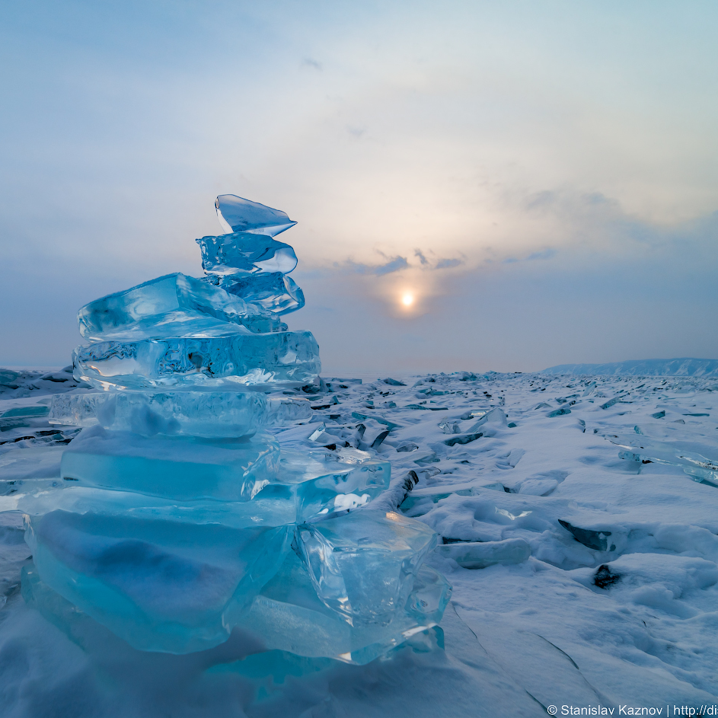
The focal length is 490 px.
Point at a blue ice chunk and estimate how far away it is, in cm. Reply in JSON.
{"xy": [180, 487], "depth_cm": 104.8}
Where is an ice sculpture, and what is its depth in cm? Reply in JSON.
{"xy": [212, 477], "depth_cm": 103.4}
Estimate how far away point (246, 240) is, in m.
1.37
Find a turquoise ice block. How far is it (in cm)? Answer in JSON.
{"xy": [157, 573], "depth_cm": 94.5}
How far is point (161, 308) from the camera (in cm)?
120.5
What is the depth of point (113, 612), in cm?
92.3
